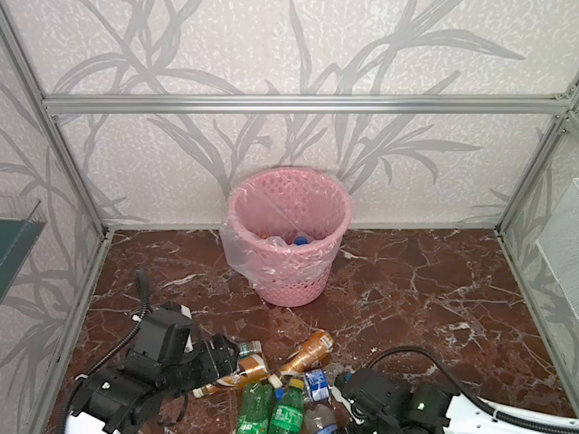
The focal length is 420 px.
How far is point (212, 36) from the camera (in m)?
0.881
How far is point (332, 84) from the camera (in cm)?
96.5
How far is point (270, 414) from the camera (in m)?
0.843
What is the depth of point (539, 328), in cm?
106.2
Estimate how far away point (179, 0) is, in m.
0.831
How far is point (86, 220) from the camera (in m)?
1.212
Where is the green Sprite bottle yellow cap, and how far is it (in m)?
(287, 415), 0.824 m
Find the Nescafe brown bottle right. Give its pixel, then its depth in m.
(313, 351), 0.927 m
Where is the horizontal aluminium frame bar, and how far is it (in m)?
(50, 105), 0.963 m
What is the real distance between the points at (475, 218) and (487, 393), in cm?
57.2
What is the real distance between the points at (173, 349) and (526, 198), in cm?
104.8
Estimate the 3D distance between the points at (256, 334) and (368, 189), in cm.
51.7
